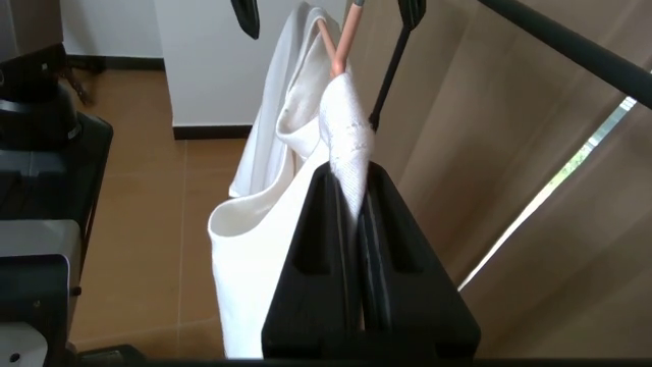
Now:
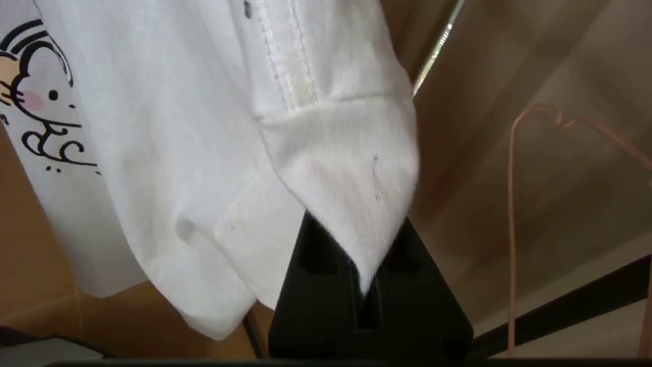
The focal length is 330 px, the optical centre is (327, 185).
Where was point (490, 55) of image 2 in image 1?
[630, 188]
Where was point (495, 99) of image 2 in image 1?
[634, 230]
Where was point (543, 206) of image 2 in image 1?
out of view
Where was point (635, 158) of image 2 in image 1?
out of view
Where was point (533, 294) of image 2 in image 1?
out of view
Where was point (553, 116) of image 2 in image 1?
out of view
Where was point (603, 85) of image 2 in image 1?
out of view
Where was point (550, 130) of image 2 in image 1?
out of view
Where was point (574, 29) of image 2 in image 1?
out of view
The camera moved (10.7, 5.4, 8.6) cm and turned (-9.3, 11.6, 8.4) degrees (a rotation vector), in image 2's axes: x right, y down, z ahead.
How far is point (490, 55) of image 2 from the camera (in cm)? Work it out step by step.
In image 1: (630, 188)
Lens distortion: small
With the camera's turn undone = (630, 188) rotated by (9.3, -11.6, -8.4) degrees = (524, 103)
Parallax in y = 103 - 55 = 48 px
Pixels from centre = 103 - 185 = -82 px
Depth = (focal length * move down - pixels from centre * move ahead) / parallax = (330 * 5.4 - (-82) * 8.6) / 48 = (1782 - (-705.2)) / 48 = 2487.2 / 48 = 51.8 cm
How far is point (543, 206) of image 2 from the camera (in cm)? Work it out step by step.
In image 1: out of view, so can't triangulate
Estimated depth ≈ 50.1 cm
